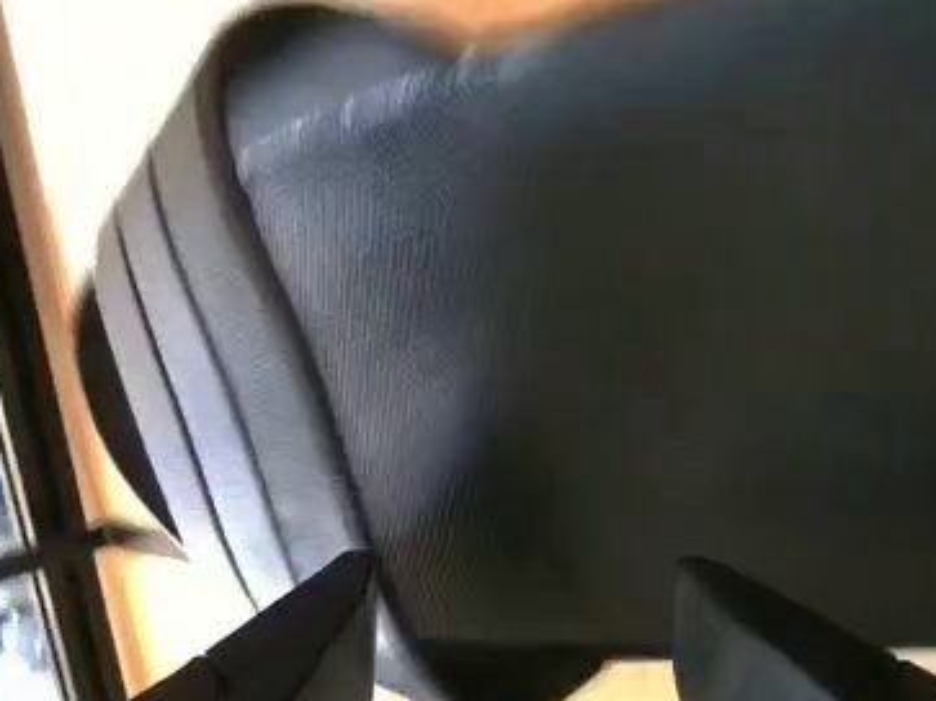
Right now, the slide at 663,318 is 4.8 cm from the gripper tips.
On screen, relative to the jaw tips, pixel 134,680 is lower.
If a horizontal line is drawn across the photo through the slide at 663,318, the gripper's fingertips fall below it.
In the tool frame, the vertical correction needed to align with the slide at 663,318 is 3.1 cm up.
